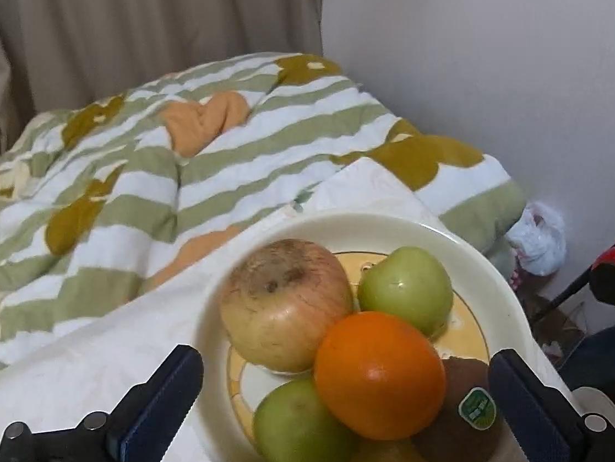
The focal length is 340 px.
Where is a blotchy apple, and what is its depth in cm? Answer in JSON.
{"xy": [283, 300], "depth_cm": 15.0}
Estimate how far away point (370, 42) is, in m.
0.88
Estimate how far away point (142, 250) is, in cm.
43.7
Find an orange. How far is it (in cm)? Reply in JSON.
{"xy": [380, 375], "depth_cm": 11.9}
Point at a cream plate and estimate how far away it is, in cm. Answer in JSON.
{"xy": [488, 273], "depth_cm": 20.4}
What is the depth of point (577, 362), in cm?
46.5
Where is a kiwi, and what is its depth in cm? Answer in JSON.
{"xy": [466, 427], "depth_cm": 13.3}
